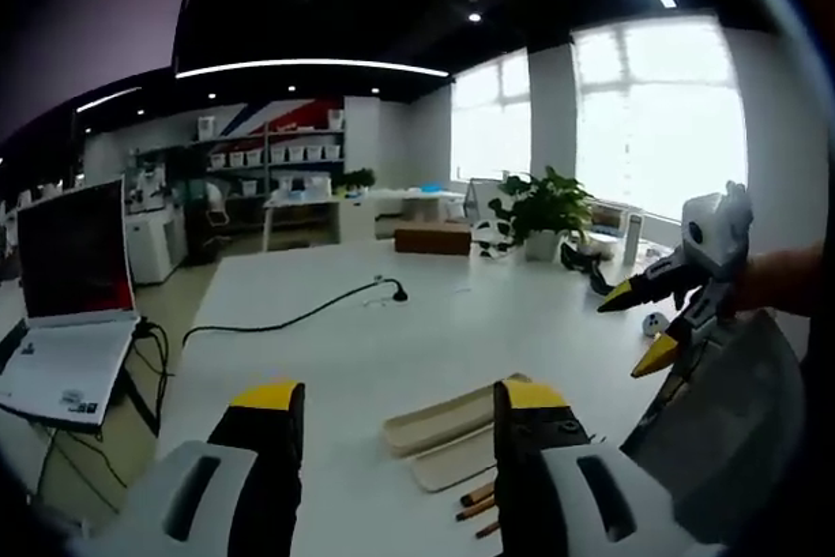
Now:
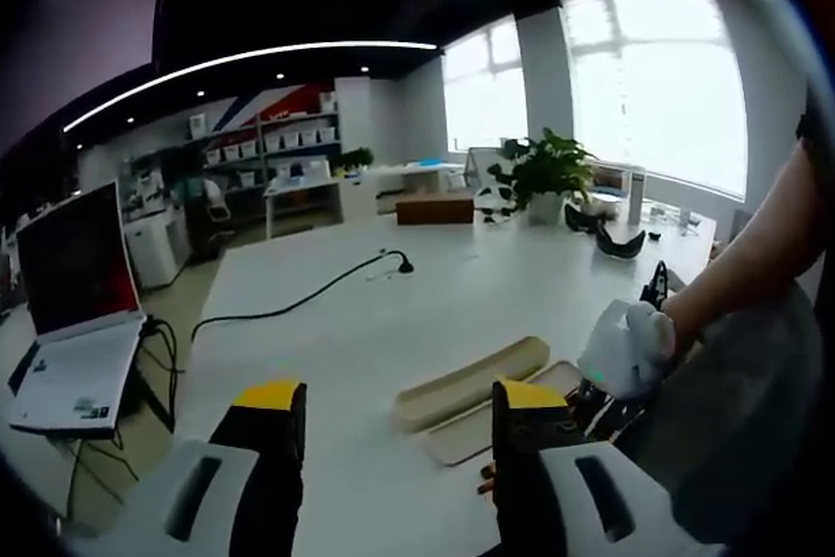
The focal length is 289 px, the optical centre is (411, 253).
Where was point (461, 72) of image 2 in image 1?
[470, 102]
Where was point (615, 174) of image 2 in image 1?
[613, 214]
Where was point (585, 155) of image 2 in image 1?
[585, 196]
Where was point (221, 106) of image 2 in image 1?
[230, 112]
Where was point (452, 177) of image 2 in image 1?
[452, 206]
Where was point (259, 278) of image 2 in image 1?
[254, 291]
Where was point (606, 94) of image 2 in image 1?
[611, 133]
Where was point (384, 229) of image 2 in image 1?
[381, 254]
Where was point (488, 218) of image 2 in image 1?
[484, 252]
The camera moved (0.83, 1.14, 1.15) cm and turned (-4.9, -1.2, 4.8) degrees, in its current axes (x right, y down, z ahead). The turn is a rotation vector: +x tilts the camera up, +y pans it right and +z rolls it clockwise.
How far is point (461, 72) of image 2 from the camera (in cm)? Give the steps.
Match in image 1: (470, 102)
Lens distortion: too large to triangulate
Depth ~ 416.7 cm
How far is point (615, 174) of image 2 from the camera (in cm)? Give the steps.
Match in image 1: (613, 214)
Lens distortion: too large to triangulate
Depth ~ 169.6 cm
